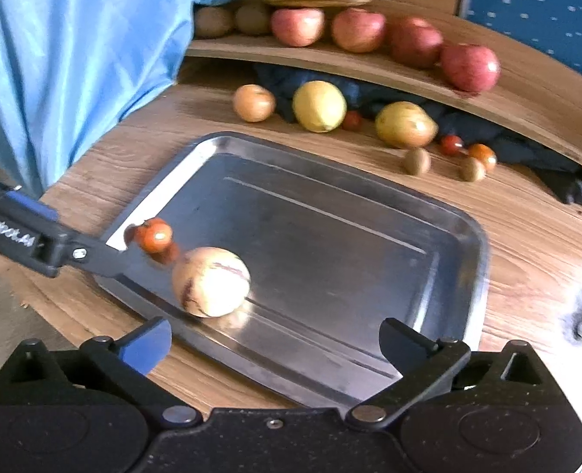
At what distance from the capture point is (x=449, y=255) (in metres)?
0.251

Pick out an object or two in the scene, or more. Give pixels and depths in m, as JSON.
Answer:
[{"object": "curved wooden shelf", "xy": [530, 92], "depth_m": 0.313}, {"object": "rectangular steel tray", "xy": [357, 222], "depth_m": 0.273}]

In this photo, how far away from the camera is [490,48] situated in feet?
1.002

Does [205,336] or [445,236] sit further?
[445,236]

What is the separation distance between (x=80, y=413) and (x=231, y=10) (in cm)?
48.7

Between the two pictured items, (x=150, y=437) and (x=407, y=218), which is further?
(x=407, y=218)

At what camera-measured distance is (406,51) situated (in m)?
0.312

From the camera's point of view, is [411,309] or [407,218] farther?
[407,218]

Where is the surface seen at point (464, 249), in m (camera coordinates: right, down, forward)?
(0.152, 0.010, 0.253)

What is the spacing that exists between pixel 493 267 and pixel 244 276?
0.698 ft

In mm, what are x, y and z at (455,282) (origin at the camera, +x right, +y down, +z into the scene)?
(134, 36, 236)

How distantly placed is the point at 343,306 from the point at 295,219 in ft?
0.285

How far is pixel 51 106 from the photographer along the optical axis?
0.270m

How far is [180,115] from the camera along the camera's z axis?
0.381 metres

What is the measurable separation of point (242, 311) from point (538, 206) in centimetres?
33.8

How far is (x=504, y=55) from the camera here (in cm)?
30.2

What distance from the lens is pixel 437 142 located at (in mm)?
347

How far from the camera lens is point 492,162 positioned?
1.005 feet
